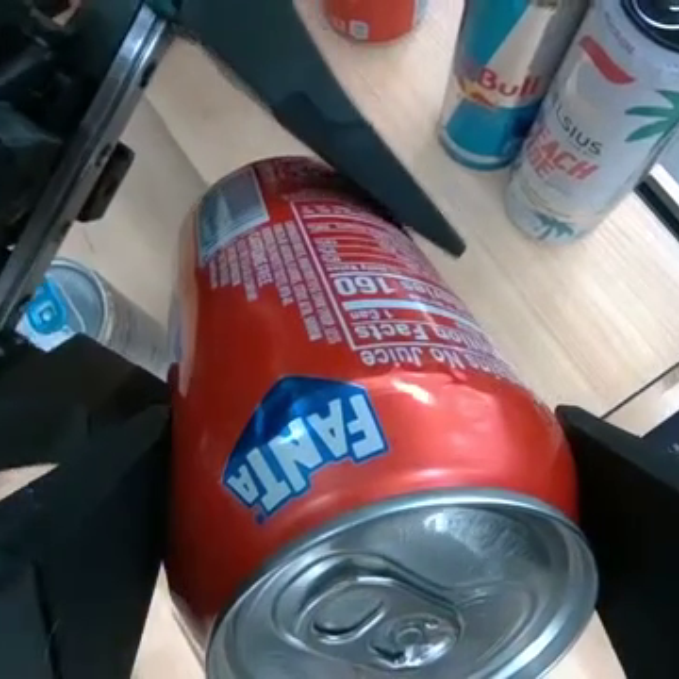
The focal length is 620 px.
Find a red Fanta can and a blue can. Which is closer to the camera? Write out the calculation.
Red Fanta can: at (380, 555), depth ≈ 7.3 cm
Blue can: at (517, 31), depth ≈ 23.9 cm
Depths: 7.3 < 23.9
Closer: red Fanta can
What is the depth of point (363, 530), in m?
0.07
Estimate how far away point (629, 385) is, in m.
0.31
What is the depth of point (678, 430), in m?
0.18
